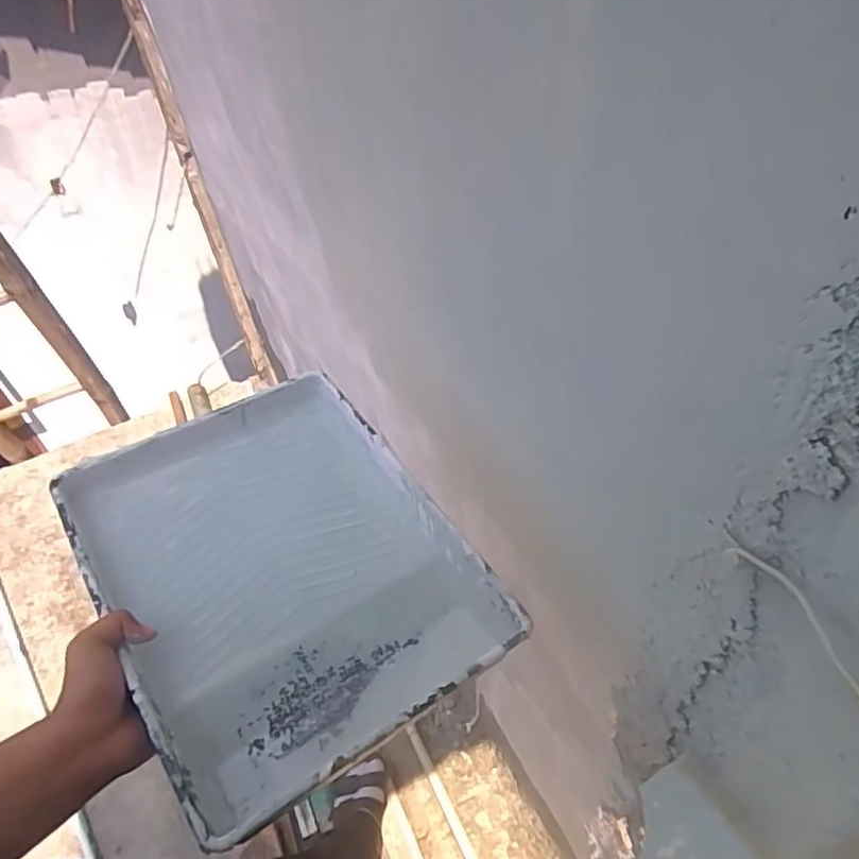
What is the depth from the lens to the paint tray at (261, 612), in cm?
56.7
